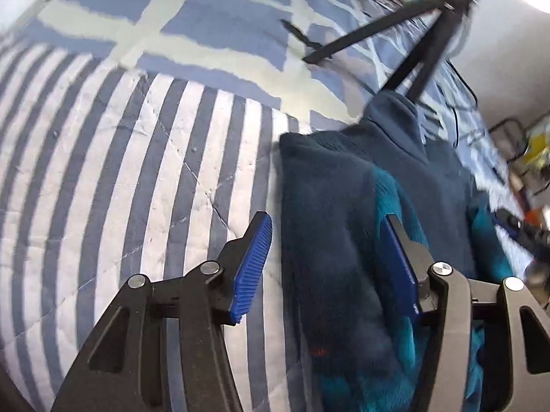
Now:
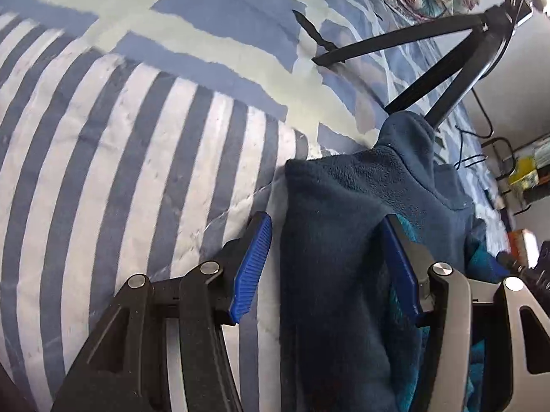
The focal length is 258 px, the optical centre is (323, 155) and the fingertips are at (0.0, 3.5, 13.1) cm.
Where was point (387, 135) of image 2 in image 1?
[367, 111]
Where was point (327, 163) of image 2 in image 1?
[316, 136]
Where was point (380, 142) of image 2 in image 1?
[362, 118]
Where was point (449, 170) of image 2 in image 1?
[441, 143]
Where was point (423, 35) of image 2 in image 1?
[392, 22]
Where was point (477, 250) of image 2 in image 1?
[478, 214]
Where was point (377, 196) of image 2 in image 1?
[364, 163]
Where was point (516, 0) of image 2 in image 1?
out of view
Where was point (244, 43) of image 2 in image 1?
[239, 51]
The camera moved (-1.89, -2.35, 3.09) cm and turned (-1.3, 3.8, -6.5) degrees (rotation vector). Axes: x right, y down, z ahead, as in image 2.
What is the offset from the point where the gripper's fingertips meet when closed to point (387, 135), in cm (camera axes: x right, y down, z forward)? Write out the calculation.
In image 1: (367, 111)
Lens distortion: small
Without the rotation = (367, 111) rotated by (1.3, -3.8, 6.5) degrees = (355, 110)
Shift in x = 355 − 387 = -32 px
Pixels from centre = 355 − 323 = 32 px
Depth = (focal length × move right − pixels from centre × move ahead) / shift = (258 × (-1.89) − 32 × 3.09) / (-32) = (-487.62 − 98.88) / (-32) = -586.5 / (-32) = 18.3 cm
Right of the camera = (x − centre x) × depth / focal length = (387 − 323) × 18.3 / 258 = 4.5 cm
Down from the camera = (y − centre y) × depth / focal length = (135 − 155) × 18.3 / 258 = -1.4 cm
From the fingertips = (right, down, depth) − fingertips = (4.5, -1.4, 18.3) − (0.0, 3.5, 13.1) = (4.5, -4.9, 5.2) cm
Is that point where the fingertips would close? no
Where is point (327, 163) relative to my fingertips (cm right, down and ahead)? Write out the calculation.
In image 1: (316, 136)
Lens distortion: small
Without the rotation = (316, 136) rotated by (1.3, -3.8, 6.5) degrees = (301, 128)
Shift in y = 128 − 163 = -35 px
Pixels from centre = 128 − 155 = -27 px
Depth = (focal length × move down − pixels from centre × move ahead) / shift = (258 × (-2.35) − (-27) × 3.09) / (-35) = (-606.3 − (-83.43)) / (-35) = -522.87 / (-35) = 14.9 cm
Right of the camera = (x − centre x) × depth / focal length = (327 − 323) × 14.9 / 258 = 0.2 cm
Down from the camera = (y − centre y) × depth / focal length = (163 − 155) × 14.9 / 258 = 0.5 cm
From the fingertips = (right, down, depth) − fingertips = (0.2, 0.5, 14.9) − (0.0, 3.5, 13.1) = (0.2, -3.0, 1.8) cm
Is that point where the fingertips would close? no
